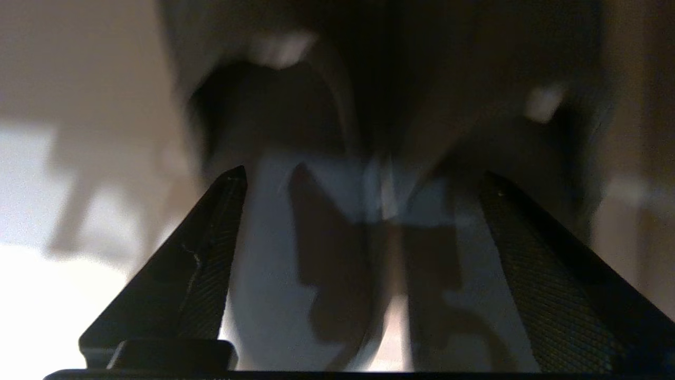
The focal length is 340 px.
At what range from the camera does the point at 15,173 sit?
176 mm

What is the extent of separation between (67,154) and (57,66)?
0.047 metres

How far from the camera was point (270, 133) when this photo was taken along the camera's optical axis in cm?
12.1

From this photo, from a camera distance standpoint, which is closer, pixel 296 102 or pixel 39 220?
pixel 296 102

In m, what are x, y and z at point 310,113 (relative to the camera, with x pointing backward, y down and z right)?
(-0.119, -0.027, -0.010)

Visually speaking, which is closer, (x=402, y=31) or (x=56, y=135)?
(x=402, y=31)

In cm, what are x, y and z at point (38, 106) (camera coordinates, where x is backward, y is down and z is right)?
(-17.5, -4.5, -15.6)

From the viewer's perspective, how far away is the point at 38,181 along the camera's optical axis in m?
0.175

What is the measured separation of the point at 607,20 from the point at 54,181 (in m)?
0.278

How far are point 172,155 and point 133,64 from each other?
52mm

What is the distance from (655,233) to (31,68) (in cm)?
31.1

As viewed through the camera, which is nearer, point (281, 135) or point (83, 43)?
point (281, 135)

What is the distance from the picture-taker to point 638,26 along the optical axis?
149mm

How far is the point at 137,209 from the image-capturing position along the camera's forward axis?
0.556 ft

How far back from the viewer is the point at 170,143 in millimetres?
168

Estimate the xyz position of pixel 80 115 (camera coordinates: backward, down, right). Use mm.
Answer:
(-173, -39, -133)

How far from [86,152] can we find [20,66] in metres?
0.059

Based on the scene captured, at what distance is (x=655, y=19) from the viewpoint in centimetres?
14.8

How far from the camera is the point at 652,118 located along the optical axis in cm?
14.7

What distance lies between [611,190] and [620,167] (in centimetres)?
1.1

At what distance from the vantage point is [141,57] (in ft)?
0.559
